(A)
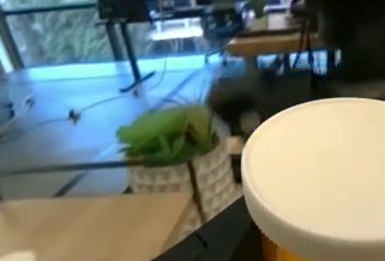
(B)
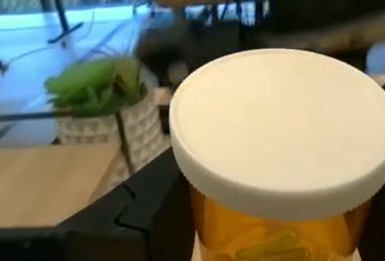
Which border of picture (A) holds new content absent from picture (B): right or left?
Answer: left
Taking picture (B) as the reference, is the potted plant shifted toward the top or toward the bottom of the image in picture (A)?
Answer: toward the bottom
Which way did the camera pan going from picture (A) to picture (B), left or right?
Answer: right
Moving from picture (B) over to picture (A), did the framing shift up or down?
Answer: up
